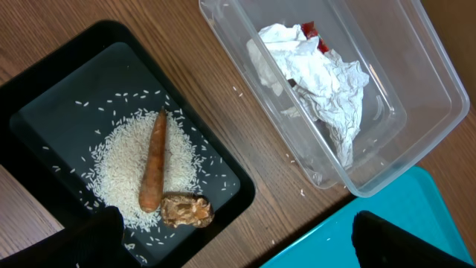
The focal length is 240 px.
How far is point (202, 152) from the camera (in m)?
0.320
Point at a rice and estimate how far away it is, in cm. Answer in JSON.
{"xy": [120, 155], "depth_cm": 29.8}
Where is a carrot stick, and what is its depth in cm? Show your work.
Pixel: (151, 193)
Endpoints: (147, 212), (166, 116)
Apparent size = √((166 - 147)² + (212 - 116)²) = 98 px
Real size ≈ 11.7 cm
Depth = focal length · real size / apparent size = 240 · 11.7 / 98 = 28.7 cm
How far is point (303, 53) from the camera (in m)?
0.293
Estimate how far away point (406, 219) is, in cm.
38.9
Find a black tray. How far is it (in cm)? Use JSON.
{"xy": [101, 66], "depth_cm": 29.4}
